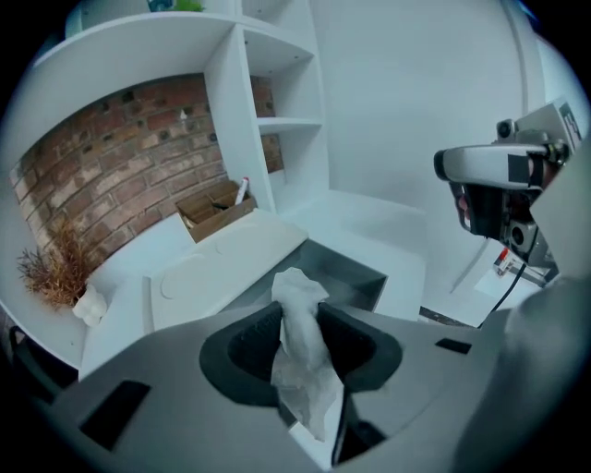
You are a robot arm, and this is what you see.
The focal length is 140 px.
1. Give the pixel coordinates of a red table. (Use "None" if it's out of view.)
None
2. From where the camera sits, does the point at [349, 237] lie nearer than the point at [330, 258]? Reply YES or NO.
NO
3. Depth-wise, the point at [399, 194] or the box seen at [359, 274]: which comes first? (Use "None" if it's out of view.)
the box seen at [359, 274]
